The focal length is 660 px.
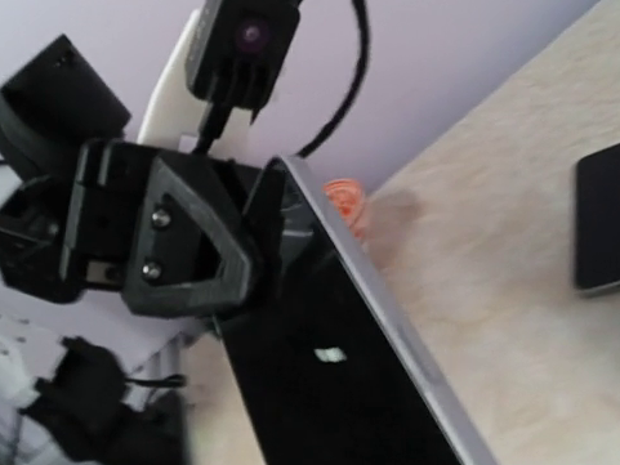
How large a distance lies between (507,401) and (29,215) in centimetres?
31.8

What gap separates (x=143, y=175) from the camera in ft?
0.827

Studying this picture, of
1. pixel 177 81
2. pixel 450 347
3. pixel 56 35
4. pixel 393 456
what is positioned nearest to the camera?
pixel 393 456

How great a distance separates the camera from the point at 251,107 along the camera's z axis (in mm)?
265

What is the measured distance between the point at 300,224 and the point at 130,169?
9.4cm

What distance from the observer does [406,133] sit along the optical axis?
30.64 inches

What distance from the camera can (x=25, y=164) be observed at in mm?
329

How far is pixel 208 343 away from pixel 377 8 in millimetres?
422

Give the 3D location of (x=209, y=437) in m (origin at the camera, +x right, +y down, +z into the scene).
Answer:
(-0.092, 0.190, 0.592)

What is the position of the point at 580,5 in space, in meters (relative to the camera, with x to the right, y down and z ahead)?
(0.342, -0.282, 0.770)

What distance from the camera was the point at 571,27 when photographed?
719mm

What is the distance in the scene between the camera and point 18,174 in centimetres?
33.6

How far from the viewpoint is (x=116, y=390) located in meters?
0.550

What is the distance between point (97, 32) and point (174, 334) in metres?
0.376

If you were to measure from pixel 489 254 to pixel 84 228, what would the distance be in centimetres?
36.3

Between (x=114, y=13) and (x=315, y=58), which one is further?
(x=315, y=58)

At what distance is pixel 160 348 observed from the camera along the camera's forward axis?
81.1 cm

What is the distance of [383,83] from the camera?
29.43 inches

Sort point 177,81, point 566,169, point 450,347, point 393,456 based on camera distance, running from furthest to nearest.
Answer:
point 566,169 > point 450,347 > point 177,81 > point 393,456

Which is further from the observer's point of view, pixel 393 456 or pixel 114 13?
pixel 114 13

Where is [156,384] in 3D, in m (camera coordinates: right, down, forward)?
(-0.162, 0.162, 0.677)

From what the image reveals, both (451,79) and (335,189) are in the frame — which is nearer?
(335,189)

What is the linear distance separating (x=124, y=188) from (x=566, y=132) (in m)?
0.456
